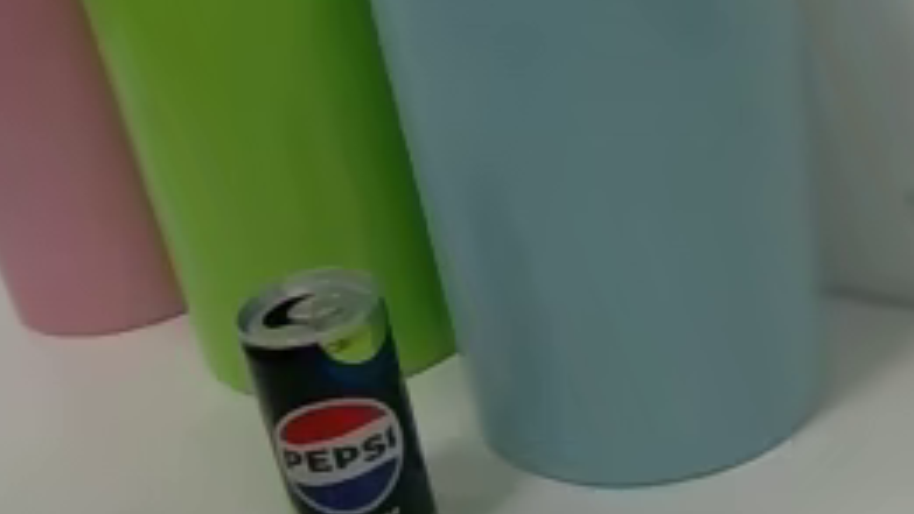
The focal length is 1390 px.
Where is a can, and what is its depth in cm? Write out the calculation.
Position in the image: (327, 379)
Edges: (274, 441), (406, 406)
Span in pixels = sqrt((406 - 274)^2 + (441 - 406)^2) = 137 px
Actual span ≈ 4.7 cm
Depth = focal length * actual span / span in pixels = 1390 * 4.7 / 137 = 47.7 cm
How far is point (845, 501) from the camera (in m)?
0.491
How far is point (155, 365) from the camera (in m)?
0.690
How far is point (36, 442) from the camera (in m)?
0.641
